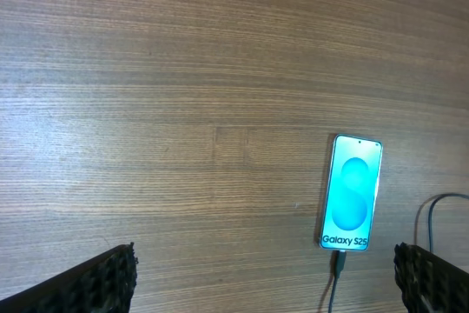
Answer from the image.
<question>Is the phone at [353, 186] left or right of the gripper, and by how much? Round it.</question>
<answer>4 inches to the right</answer>
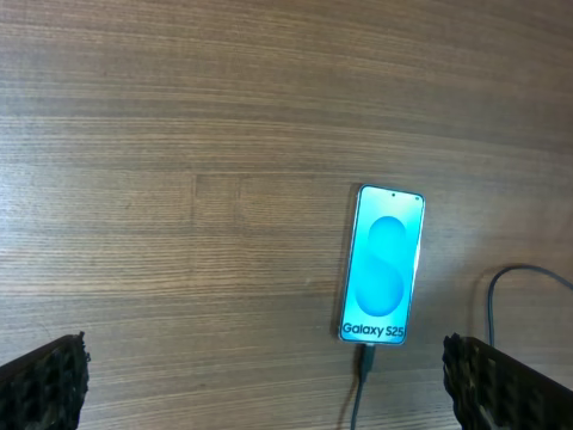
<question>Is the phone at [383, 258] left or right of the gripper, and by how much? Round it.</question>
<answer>4 inches to the right</answer>
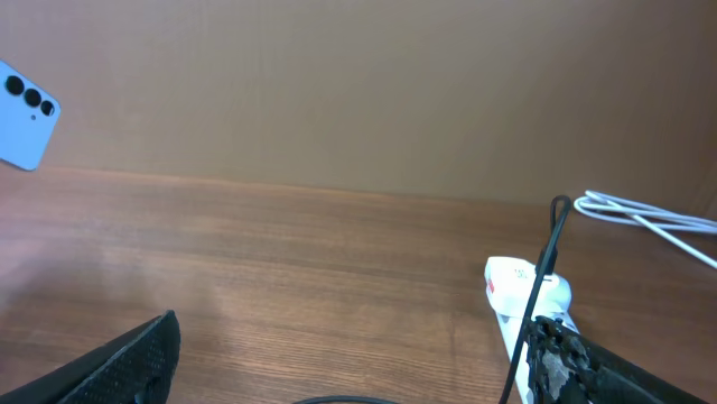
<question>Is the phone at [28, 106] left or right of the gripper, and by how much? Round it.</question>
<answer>10 inches to the left</answer>
